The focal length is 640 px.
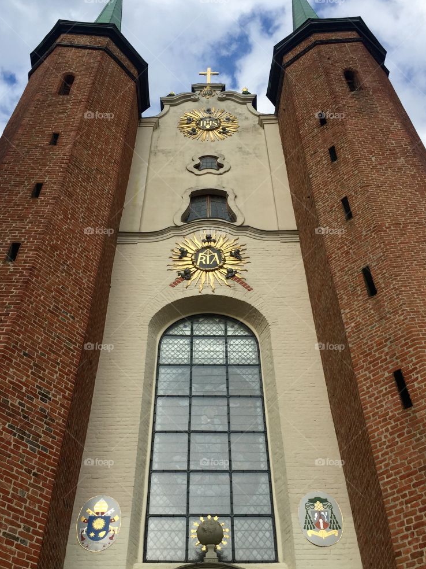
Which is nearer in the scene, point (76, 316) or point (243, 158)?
point (76, 316)

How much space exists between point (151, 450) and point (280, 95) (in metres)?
12.5

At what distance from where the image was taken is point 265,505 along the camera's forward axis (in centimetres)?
1029

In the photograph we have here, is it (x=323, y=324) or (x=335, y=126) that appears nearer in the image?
(x=323, y=324)

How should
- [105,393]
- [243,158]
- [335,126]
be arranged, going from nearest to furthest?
[105,393] → [335,126] → [243,158]

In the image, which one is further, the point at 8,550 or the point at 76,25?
the point at 76,25

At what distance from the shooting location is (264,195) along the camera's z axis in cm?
1672

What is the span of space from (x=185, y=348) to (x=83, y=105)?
6.58 m

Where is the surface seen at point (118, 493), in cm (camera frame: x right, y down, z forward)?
(-151, 334, 999)

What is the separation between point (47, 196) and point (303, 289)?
5.62 metres

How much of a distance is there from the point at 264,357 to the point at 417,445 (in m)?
4.65

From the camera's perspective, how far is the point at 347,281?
11443 mm

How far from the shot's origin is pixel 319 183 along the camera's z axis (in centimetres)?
1411

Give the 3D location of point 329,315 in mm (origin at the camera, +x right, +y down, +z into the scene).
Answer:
(2176, 581, 11912)

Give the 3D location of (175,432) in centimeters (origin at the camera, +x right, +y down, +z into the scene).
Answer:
(-67, 266, 1132)

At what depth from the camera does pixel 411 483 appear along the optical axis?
321 inches

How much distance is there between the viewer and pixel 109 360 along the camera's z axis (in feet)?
39.8

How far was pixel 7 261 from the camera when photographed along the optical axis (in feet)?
35.9

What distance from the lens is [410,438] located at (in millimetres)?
8575

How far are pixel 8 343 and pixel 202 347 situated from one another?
466cm

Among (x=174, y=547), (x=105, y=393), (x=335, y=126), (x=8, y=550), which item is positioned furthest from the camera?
(x=335, y=126)

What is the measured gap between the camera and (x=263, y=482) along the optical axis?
10.6m

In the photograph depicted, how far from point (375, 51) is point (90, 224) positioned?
10814mm
